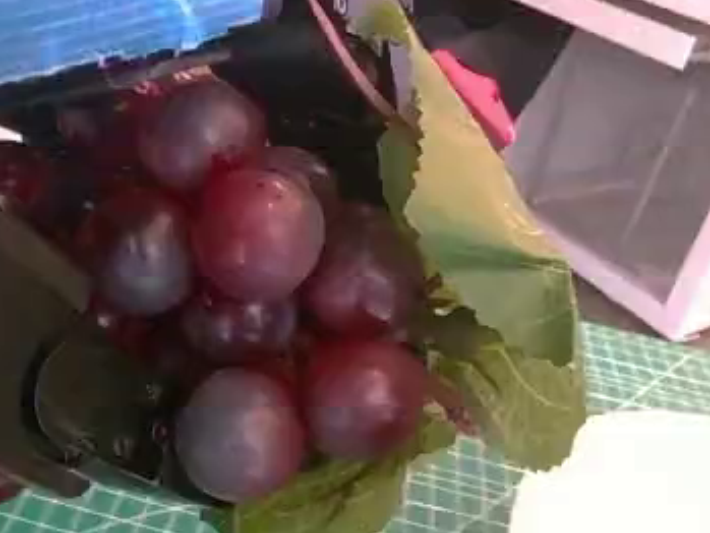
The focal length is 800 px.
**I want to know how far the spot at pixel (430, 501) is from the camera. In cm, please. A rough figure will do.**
32 centimeters

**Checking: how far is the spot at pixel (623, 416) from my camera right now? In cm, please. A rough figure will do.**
29 centimeters

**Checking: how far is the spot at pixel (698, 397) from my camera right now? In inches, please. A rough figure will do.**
17 inches

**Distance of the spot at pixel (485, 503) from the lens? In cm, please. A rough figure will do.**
32 centimeters

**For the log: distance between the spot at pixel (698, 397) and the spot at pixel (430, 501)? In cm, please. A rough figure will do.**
18 centimeters

